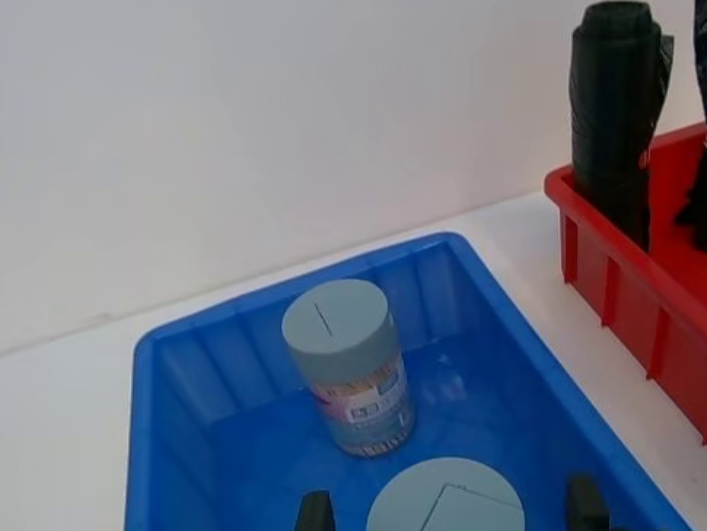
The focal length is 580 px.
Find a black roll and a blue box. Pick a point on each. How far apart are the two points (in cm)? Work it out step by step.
Black roll: pixel (621, 51), depth ≈ 26.5 cm
Blue box: pixel (233, 444), depth ≈ 31.3 cm
Gap in the image plane ≈ 27.5 cm
Depth gap = 31.3 − 26.5 = 4.8 cm
Distance = √(gap in the image plane² + depth gap²) = √(27.5² + 4.8²) = 27.9 cm
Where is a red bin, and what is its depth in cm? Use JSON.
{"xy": [703, 320], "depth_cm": 24.2}
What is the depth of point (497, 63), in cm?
39.7
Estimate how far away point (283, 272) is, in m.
0.44
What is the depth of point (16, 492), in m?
0.32
